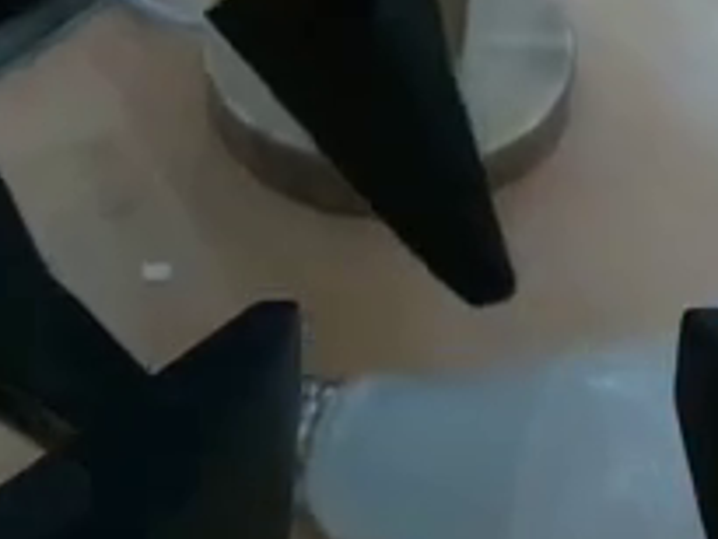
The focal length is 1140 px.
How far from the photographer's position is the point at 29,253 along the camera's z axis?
5.82 inches

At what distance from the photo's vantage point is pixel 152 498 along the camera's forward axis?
68mm

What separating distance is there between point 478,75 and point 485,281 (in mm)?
110

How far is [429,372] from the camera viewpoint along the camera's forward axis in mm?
250

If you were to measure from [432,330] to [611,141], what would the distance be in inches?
3.05

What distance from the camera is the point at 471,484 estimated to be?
189 millimetres

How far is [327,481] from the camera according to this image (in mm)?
212

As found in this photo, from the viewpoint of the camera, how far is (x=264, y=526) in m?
0.090

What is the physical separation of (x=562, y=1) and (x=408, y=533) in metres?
0.185

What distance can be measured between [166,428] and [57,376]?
0.264 feet

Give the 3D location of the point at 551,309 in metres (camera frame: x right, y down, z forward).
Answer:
(0.044, 0.009, 0.260)

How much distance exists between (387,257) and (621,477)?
0.100 m

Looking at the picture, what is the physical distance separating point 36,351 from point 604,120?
0.619 feet

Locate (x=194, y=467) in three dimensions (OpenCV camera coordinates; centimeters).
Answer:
(-1.0, 1.2, 7.2)

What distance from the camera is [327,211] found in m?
0.278

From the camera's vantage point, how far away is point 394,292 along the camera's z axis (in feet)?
0.865

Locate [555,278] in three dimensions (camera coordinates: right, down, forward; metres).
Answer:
(0.046, 0.002, 0.266)

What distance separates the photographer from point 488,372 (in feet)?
0.820
